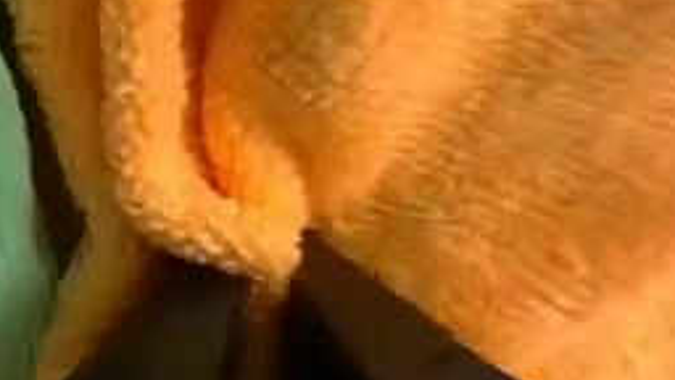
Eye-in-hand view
camera-to-point column 104, row 30 distance: 8.4 centimetres.
lens-to-point column 14, row 67 distance: 9.0 centimetres.
camera range to the orange towel at column 209, row 193: 9.3 centimetres.
3D dist the orange towel at column 209, row 193 to point column 460, row 157: 3.2 centimetres.
depth reading for point column 283, row 157: 9.8 centimetres.
distance from camera to point column 333, row 25: 8.9 centimetres.
depth of point column 460, row 157: 10.6 centimetres.
point column 644, row 225 depth beyond point column 217, row 207: 2.0 centimetres.
